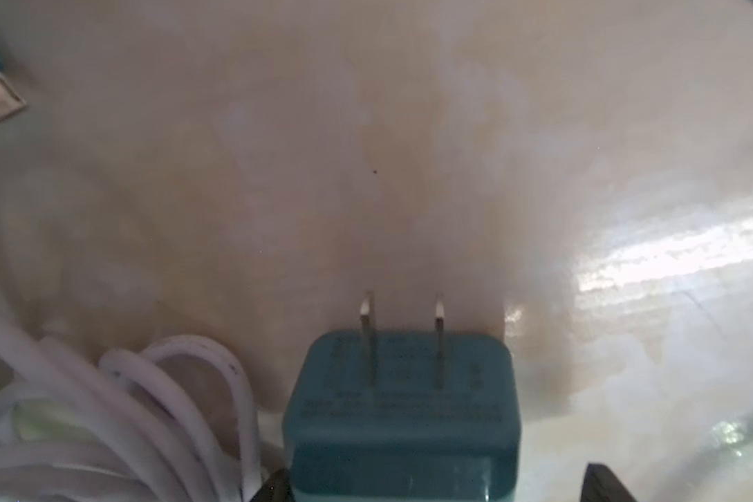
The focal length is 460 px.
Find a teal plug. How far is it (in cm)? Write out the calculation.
Location: (403, 414)
Edges: (285, 439), (519, 450)
Apparent size = √((519 - 285)² + (450 - 439)²) = 234 px
True size ≈ 3.9 cm
Depth = focal length × true size / apparent size = 460 × 3.9 / 234 = 7.7 cm
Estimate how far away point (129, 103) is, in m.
0.078
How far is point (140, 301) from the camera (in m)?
0.096
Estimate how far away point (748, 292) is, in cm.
9.0
